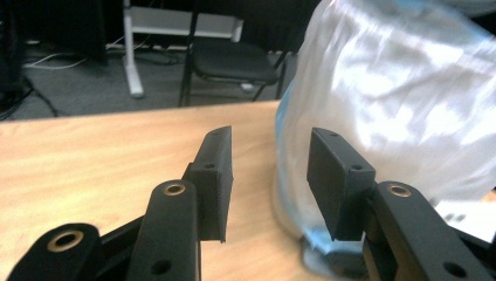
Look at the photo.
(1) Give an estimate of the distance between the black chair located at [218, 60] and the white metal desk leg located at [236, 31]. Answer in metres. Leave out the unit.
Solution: 0.932
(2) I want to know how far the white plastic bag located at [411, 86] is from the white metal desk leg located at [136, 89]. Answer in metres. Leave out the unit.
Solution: 1.560
